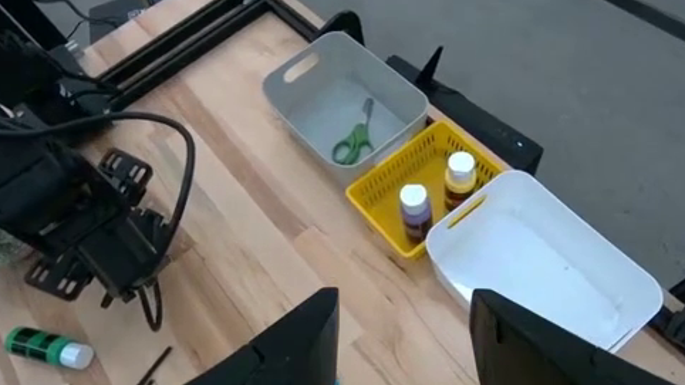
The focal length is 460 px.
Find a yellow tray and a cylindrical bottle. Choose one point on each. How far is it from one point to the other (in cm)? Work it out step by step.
Yellow tray: at (414, 164), depth ≈ 57.8 cm
Cylindrical bottle: at (31, 344), depth ≈ 53.0 cm
Offset in the image plane ≈ 49.7 cm
Depth offset = 57.8 - 53.0 = 4.8 cm
Total distance = sqrt(offset in the image plane^2 + depth offset^2) = sqrt(49.7^2 + 4.8^2) = 49.9 cm
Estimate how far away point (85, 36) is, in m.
1.976
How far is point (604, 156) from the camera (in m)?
1.553
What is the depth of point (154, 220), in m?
0.516
